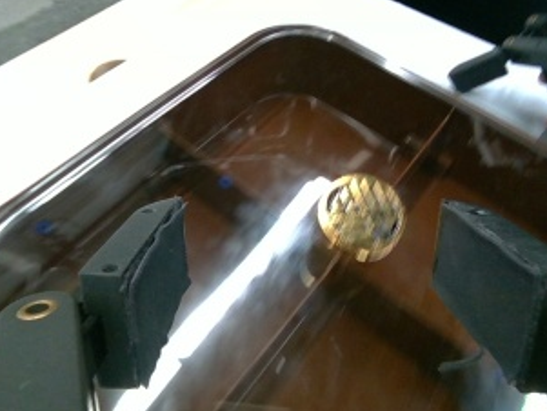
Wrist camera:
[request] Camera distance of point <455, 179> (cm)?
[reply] 29.8 cm
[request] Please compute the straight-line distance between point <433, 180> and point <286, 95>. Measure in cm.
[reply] 14.1 cm
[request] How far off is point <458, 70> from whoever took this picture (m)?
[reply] 0.321 m
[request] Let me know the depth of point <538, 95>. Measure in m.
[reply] 0.345 m
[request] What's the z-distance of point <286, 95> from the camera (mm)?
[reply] 341 mm
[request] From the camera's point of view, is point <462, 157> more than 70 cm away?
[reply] no
